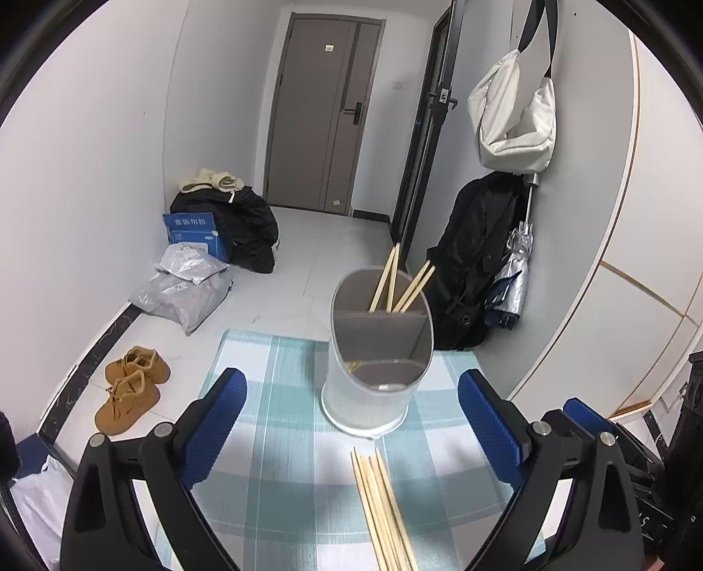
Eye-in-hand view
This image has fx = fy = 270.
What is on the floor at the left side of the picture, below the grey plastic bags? It is a pair of shoes.
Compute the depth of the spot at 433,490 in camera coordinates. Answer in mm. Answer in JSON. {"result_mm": 250}
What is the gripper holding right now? Nothing
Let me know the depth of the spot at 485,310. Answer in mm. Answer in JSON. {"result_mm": 529}
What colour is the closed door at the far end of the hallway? The door is greyish brown.
